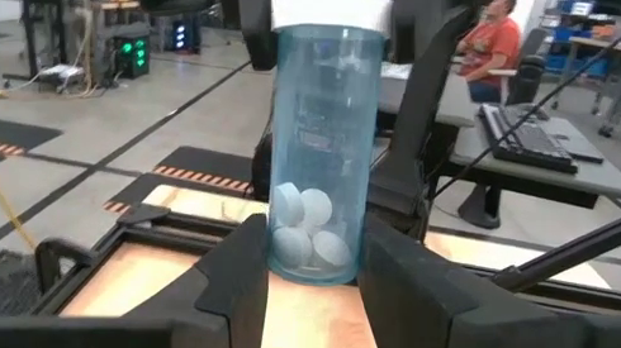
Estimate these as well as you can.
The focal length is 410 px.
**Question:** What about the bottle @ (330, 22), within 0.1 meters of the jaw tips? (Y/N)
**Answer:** Y

